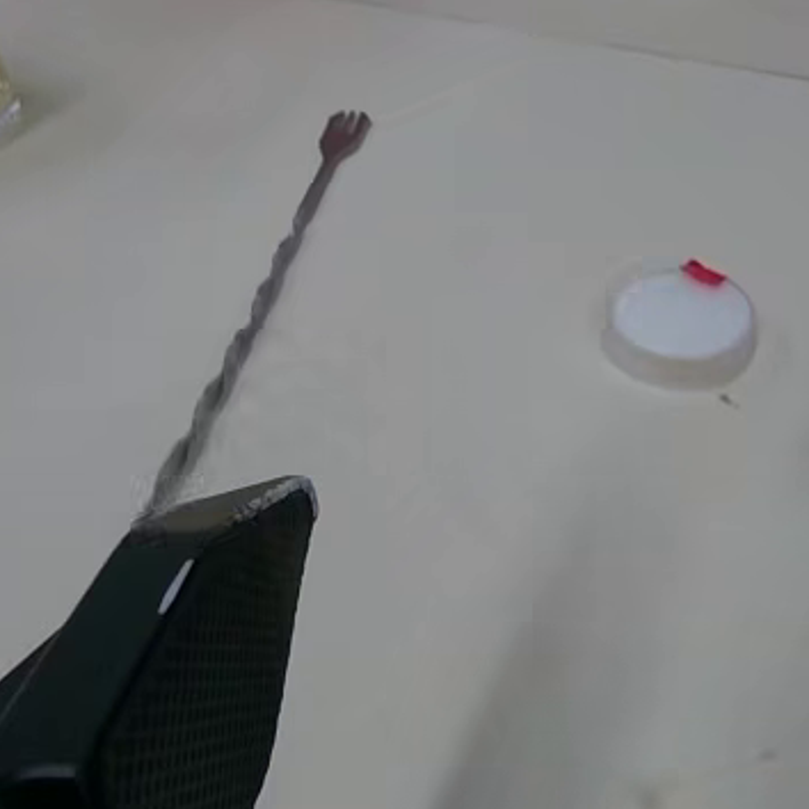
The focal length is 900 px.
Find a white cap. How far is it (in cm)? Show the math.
Location: (682, 323)
Edge pixels: (606, 324), (755, 324)
Span in pixels = 755 − 606 = 149 px
Real span ≈ 3.8 cm
Distance = focal length × real span ÷ span in pixels = 900 × 3.8 ÷ 149 = 23.0 cm
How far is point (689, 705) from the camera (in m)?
0.17
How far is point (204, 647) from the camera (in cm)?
7.0
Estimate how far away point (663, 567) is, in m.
0.19
